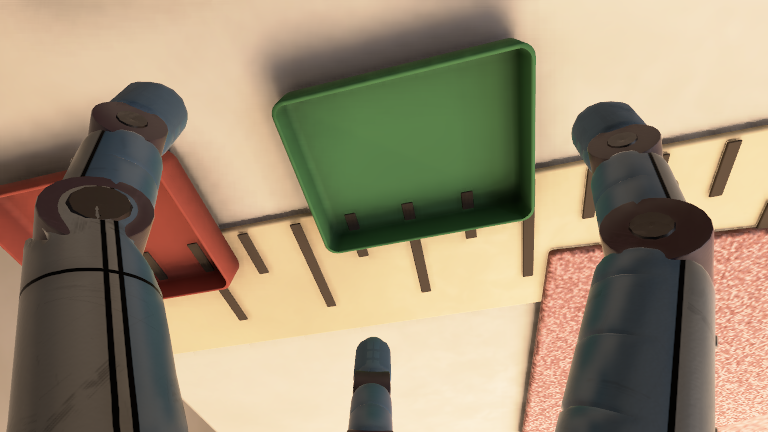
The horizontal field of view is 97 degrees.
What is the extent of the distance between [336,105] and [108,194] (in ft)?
0.65

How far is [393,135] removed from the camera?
261 mm

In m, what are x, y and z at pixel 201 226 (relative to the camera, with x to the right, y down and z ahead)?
(-0.152, 0.009, 0.286)

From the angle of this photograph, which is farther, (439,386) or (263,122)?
(439,386)

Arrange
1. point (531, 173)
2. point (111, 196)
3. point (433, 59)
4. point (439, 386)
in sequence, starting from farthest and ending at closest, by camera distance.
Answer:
1. point (439, 386)
2. point (531, 173)
3. point (433, 59)
4. point (111, 196)

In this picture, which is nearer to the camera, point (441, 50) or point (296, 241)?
point (441, 50)

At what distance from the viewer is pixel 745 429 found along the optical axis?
0.50 metres

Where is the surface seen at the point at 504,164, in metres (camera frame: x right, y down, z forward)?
(0.096, -0.041, 0.274)

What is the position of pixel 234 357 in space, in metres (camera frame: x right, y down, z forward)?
(-0.189, 0.179, 0.434)

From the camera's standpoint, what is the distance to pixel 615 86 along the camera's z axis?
24.9 cm

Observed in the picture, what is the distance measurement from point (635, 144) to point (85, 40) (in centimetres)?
32.0

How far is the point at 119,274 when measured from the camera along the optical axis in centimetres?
5.8

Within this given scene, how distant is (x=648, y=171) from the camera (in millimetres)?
79

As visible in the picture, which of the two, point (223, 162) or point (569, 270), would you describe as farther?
point (569, 270)

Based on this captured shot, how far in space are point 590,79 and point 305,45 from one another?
203 millimetres

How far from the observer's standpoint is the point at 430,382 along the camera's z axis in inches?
18.27

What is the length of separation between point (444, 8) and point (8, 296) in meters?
1.38

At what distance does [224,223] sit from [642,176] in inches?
12.48

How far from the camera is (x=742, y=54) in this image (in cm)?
23.6

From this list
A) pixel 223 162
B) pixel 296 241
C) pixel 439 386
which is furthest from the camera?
pixel 439 386

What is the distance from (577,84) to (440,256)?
0.18 m

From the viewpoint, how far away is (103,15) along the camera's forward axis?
0.23 m

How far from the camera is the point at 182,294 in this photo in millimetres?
319
